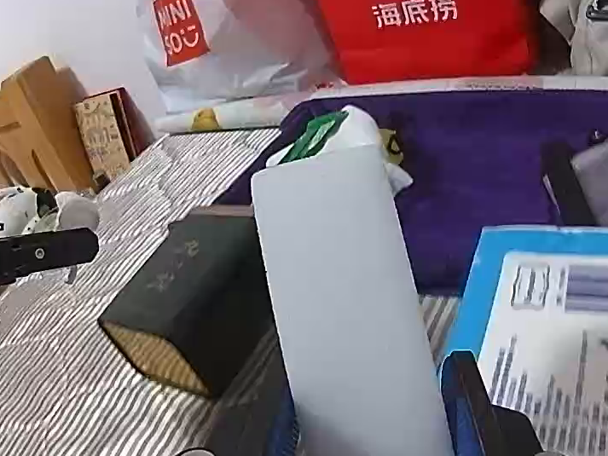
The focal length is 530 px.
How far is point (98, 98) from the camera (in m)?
0.932
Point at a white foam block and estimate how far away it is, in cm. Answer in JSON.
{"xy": [341, 284], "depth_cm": 10.9}
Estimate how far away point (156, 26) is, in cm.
60.1
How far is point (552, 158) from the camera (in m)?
0.395
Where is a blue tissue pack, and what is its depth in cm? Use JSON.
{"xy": [554, 311], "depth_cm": 22.3}
